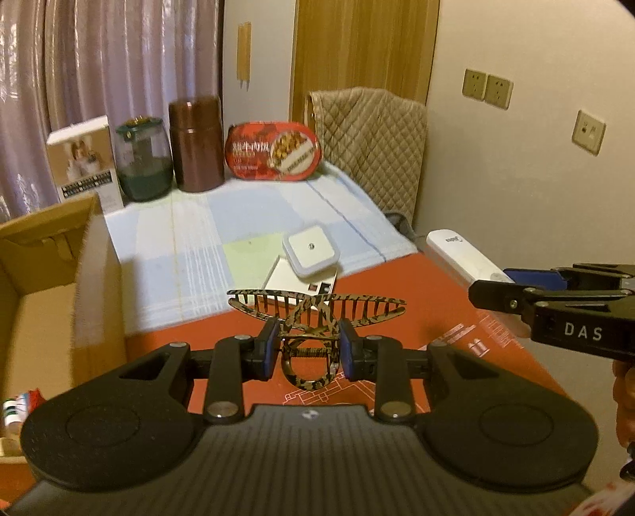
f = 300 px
A string stretched from the white carton at pixel <85, 162> to the counter at pixel <191, 245> would measure 27.8 centimetres.
The brown canister at pixel <197, 144> lies at roughly 53.2 centimetres from the camera.
Along the camera's viewing axis, the red oval food tub at pixel <274, 150> is 60.9 centimetres out.
From where the picture was taken, the white carton at pixel <85, 162> is about 41.5 centimetres away.
The straight-line distance between the brown canister at pixel <197, 144> and the quilted beige cover at pixel <373, 138> is 48.1 centimetres.
In camera coordinates, the counter at pixel <191, 245> has a depth of 44.2 centimetres.
The red mat at pixel <417, 285> lies at a distance from the red oval food tub at pixel <274, 150> of about 40.7 centimetres.
